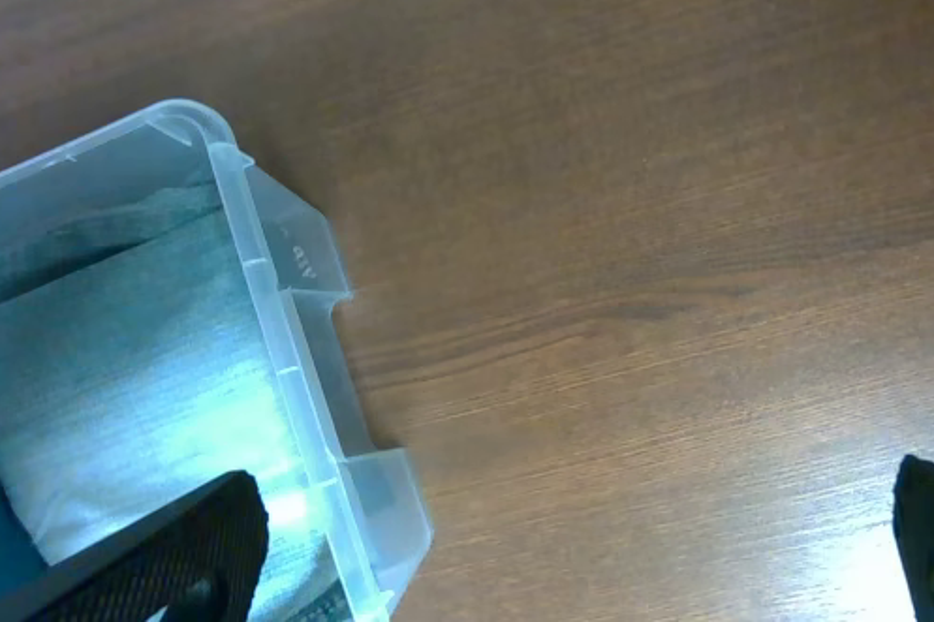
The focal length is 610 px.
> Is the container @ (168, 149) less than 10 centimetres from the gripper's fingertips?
No.
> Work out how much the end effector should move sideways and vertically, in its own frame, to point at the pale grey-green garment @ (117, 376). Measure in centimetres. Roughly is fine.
Left 26 centimetres, down 13 centimetres.
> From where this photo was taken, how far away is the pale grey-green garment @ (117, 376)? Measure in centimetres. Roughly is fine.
36 centimetres.
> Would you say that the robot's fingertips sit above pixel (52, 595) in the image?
Yes.
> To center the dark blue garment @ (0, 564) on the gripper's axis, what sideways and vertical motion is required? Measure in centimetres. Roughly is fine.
Left 31 centimetres, down 21 centimetres.
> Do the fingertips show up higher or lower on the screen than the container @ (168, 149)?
Lower.
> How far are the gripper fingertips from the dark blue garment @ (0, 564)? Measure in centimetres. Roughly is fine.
41 centimetres.
